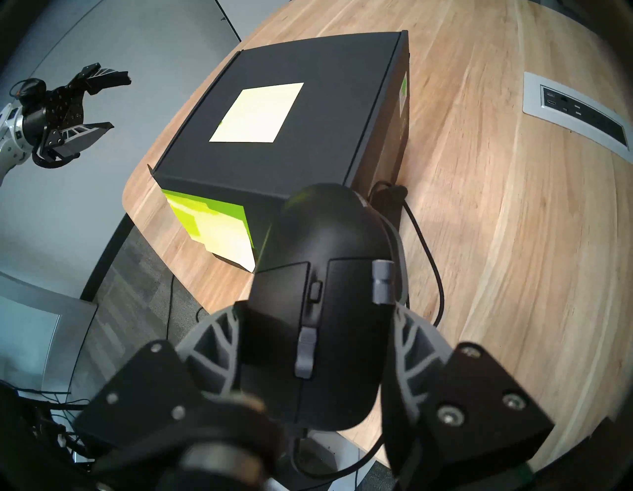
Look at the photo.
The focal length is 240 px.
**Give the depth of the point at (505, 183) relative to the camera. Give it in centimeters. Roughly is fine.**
27 centimeters

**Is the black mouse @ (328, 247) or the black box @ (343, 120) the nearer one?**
the black mouse

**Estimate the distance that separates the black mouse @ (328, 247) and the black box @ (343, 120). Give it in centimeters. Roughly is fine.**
13 centimeters

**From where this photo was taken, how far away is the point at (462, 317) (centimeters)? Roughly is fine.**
23 centimeters

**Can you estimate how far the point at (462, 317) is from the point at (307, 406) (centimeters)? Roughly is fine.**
22 centimeters

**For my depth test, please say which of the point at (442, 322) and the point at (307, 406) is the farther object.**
the point at (442, 322)

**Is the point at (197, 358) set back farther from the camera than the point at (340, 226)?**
no

